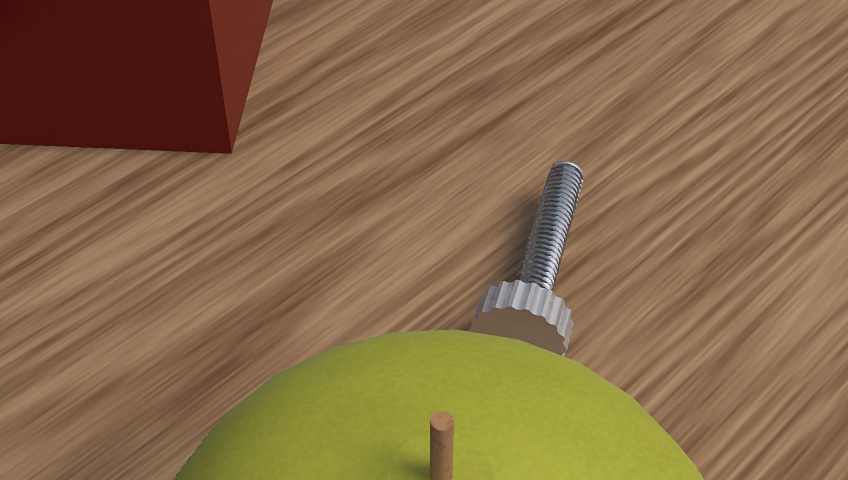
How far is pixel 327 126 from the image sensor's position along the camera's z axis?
0.292 m

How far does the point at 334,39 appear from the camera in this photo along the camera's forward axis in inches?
12.50

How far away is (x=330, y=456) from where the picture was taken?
0.136 meters

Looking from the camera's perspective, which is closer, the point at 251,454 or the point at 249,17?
the point at 251,454

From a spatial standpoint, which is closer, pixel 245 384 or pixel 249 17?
pixel 245 384

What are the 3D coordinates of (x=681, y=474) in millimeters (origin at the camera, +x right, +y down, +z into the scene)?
(31, 29, 146)

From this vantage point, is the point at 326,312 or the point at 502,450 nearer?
the point at 502,450

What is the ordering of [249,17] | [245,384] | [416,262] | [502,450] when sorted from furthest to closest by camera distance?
[249,17], [416,262], [245,384], [502,450]

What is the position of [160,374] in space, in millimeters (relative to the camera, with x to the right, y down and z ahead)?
(-52, 27, 238)

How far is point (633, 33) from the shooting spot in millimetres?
319

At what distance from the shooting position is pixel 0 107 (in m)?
0.278

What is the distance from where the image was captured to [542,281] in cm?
23.8

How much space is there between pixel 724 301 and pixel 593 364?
0.111 feet

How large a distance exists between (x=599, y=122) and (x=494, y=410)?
16.5cm

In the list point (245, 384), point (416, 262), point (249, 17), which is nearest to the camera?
point (245, 384)

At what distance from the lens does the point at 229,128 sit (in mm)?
280

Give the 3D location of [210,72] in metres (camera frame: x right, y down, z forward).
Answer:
(-0.048, -0.037, 0.267)

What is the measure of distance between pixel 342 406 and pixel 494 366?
0.065 feet

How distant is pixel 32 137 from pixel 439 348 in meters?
0.167

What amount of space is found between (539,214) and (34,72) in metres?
0.118

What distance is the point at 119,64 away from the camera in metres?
0.267

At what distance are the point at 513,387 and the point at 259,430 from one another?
0.101 feet

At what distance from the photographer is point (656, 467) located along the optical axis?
0.463 feet
